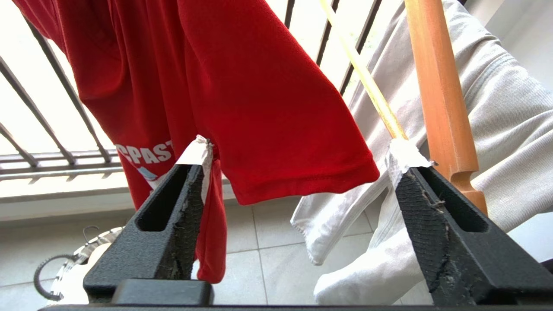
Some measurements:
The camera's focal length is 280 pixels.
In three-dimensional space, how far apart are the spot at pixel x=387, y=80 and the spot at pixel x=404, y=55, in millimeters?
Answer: Estimated: 48 mm.
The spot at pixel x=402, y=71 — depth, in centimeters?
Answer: Its depth is about 47.2 cm.
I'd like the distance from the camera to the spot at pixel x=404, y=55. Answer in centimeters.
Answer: 46.0 cm or so.
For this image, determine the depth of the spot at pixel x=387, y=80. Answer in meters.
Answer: Depth: 0.492 m.
